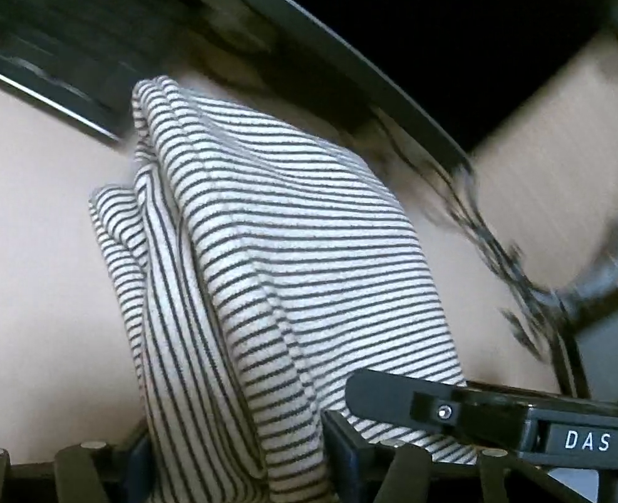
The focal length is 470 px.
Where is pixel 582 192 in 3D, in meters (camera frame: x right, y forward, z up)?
(0.335, 0.500, 0.079)

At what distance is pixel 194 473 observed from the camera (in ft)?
0.41

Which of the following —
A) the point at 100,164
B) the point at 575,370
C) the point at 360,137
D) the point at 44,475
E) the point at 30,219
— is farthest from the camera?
the point at 575,370

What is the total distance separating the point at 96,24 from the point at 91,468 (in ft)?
0.69

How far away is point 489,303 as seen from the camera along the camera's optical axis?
1.519ft

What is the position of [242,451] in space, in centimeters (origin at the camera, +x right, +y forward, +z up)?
(-1.9, 12.8, -5.8)

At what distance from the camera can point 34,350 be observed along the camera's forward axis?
13.9 centimetres

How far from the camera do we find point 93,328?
0.526 feet

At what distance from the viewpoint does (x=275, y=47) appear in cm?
38.5

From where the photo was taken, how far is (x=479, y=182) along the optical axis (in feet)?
1.66

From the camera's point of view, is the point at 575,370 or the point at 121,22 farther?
the point at 575,370

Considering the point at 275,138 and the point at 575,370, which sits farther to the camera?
the point at 575,370

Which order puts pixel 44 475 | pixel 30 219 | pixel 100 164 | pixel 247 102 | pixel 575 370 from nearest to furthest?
1. pixel 44 475
2. pixel 30 219
3. pixel 100 164
4. pixel 247 102
5. pixel 575 370

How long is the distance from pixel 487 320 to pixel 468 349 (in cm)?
7.9

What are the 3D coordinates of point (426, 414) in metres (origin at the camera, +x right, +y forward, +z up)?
(0.048, 0.173, -0.062)

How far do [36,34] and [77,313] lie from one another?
137mm

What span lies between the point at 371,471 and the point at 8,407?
113mm

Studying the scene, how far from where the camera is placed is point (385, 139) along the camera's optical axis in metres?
0.44

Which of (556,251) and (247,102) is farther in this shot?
(556,251)

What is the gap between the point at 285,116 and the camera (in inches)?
14.35

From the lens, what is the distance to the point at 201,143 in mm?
161

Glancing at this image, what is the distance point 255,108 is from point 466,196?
10.64 inches

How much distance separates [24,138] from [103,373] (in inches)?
4.51
